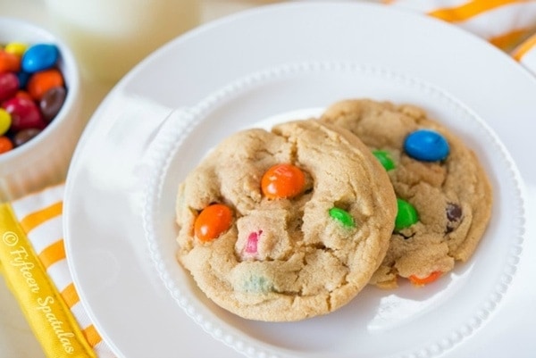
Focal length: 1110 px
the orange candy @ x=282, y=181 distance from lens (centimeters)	36.0
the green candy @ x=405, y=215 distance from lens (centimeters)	36.5
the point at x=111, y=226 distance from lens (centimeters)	38.0
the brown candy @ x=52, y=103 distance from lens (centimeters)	41.2
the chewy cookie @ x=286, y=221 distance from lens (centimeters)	35.6
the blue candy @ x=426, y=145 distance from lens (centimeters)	38.2
